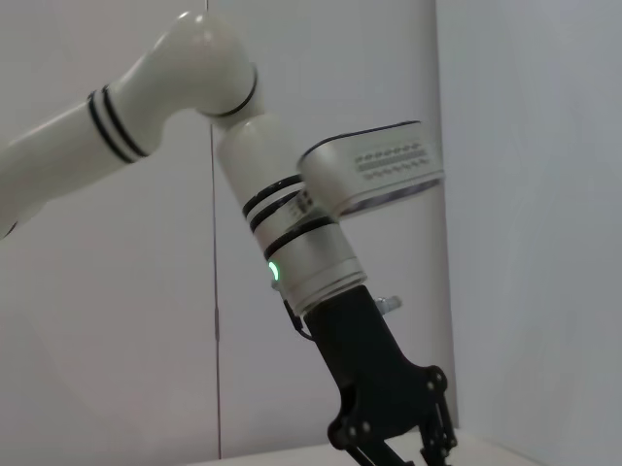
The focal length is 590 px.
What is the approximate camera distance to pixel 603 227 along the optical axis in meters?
0.61

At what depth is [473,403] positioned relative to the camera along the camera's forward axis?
0.86m

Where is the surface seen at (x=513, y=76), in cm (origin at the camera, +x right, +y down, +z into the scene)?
(24.1, -19.5, 73.0)

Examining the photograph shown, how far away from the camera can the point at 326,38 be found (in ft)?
2.82

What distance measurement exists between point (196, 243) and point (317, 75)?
29.8 centimetres

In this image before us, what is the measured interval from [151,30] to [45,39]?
13.3cm

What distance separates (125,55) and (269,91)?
0.643 feet

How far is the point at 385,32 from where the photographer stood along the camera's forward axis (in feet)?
2.90

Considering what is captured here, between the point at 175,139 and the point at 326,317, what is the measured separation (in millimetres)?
508

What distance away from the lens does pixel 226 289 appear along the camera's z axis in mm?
823

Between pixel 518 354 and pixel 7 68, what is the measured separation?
29.31 inches

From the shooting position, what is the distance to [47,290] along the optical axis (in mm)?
763

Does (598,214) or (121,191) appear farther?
(121,191)

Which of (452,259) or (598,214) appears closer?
(598,214)

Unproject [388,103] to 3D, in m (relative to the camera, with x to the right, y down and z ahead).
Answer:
(0.106, -0.198, 0.886)

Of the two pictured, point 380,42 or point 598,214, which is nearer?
point 598,214

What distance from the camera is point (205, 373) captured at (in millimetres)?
815

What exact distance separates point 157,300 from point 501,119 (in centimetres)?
51.1

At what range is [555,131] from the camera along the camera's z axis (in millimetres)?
669

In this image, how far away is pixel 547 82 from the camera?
67.5 cm

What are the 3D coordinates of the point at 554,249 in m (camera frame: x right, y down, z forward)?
(0.273, 0.017, 0.683)
